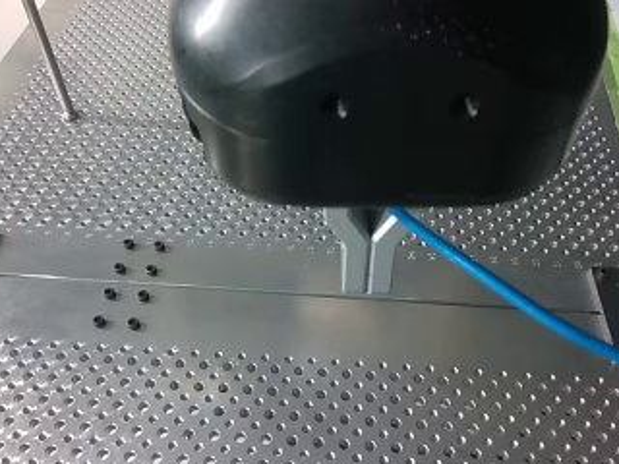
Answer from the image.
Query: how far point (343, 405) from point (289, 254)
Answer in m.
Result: 0.17 m
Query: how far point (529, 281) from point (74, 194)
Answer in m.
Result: 0.47 m
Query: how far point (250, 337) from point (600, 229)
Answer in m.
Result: 0.37 m
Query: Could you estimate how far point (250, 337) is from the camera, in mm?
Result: 510 mm
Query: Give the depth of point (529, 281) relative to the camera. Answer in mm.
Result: 552 mm
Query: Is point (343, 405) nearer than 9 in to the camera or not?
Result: no
